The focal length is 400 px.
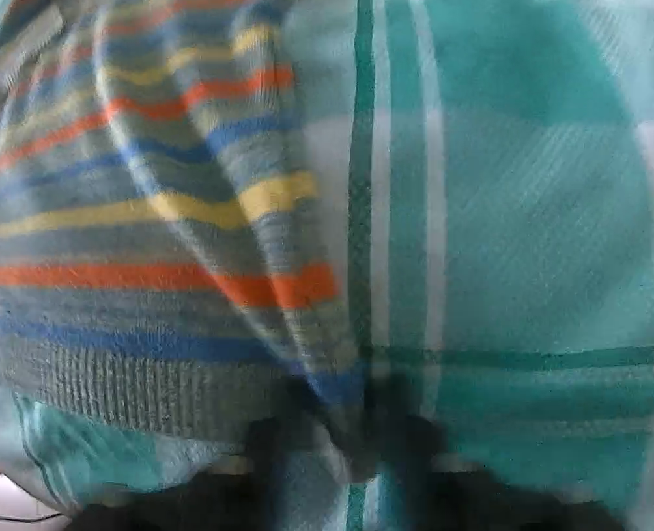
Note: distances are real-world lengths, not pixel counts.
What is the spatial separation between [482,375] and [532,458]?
31 millimetres

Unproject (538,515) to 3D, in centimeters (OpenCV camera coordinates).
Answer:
(4.0, 4.7, 5.7)

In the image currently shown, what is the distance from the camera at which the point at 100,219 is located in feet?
0.489

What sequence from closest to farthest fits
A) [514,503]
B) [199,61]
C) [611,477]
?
[514,503], [611,477], [199,61]

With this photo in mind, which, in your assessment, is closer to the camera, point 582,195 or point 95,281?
point 582,195

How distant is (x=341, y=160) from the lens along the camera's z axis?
13.0 cm

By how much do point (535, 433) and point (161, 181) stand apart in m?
0.153

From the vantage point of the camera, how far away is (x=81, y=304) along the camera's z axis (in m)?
0.143

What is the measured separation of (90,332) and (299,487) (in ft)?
0.329

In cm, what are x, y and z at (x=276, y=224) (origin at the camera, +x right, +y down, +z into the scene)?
(-1.6, -1.3, 12.6)

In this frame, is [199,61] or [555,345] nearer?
[555,345]

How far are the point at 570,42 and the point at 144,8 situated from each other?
244mm

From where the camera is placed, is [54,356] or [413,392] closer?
[413,392]

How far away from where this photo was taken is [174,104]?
15.5 cm

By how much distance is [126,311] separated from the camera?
5.38 inches

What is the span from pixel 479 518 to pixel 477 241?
78mm

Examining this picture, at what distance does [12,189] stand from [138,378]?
149 mm

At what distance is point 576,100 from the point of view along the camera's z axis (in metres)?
0.114

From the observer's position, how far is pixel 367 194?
0.410 ft

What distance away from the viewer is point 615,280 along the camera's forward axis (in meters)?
0.098

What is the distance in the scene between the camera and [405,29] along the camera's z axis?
140mm

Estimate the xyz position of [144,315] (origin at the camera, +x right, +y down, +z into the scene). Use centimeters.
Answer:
(-6.7, 1.8, 13.4)

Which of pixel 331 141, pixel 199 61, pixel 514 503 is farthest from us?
pixel 199 61
